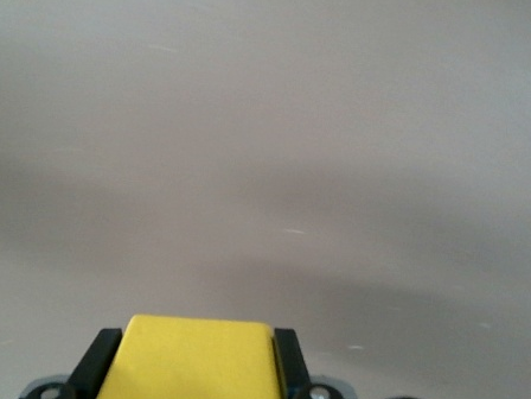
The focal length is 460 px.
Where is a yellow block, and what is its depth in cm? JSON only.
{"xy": [189, 398], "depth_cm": 11.5}
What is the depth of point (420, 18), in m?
0.279
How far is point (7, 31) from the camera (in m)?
0.304
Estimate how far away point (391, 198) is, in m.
0.309
